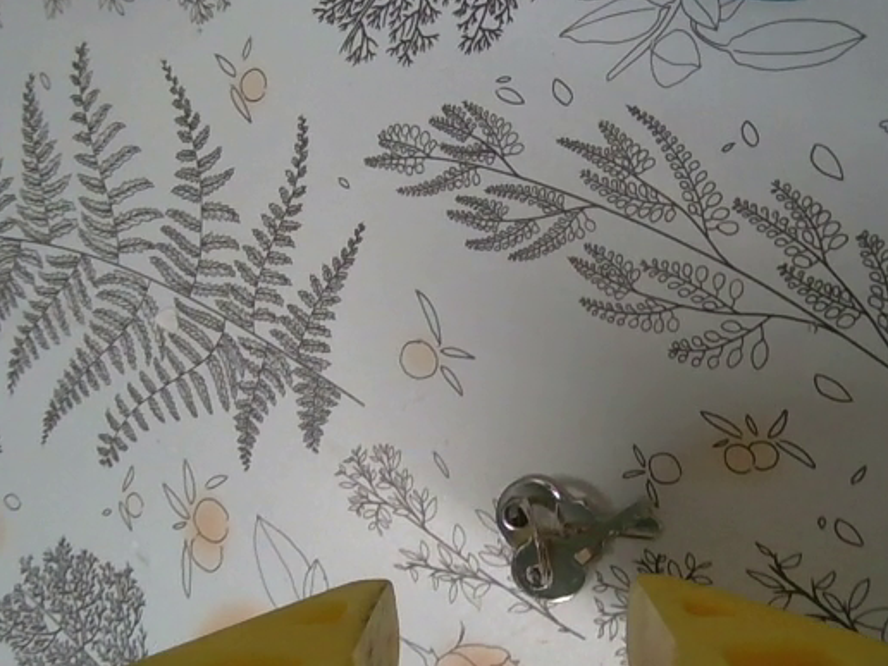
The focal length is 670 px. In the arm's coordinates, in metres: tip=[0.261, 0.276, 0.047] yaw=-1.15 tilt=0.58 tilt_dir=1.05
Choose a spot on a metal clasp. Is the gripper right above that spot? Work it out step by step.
Metal clasp: at (558, 534)
Spot straight below the gripper: (575, 547)
Gap right in the picture ≈ -0.002 m
Gap up in the picture ≈ 0.002 m
Picture right, in the arm's axes = (cos(yaw), sin(yaw)) = (cos(-1.15), sin(-1.15)) = (0.408, -0.913)
Picture up, in the arm's axes = (-sin(yaw), cos(yaw)) = (0.913, 0.408)
Move = gap right * picture right + gap up * picture up = -0.002 * (0.408, -0.913) + 0.002 * (0.913, 0.408) = (0.001, 0.003) m
Target = tip + move = (0.261, 0.276) + (0.001, 0.003) = (0.262, 0.279) m
Length of the move = sqrt(0.001^2 + 0.003^2) = 0.003 m
Lined up (within 0.02 m)? 0.003 < 0.02, so yes
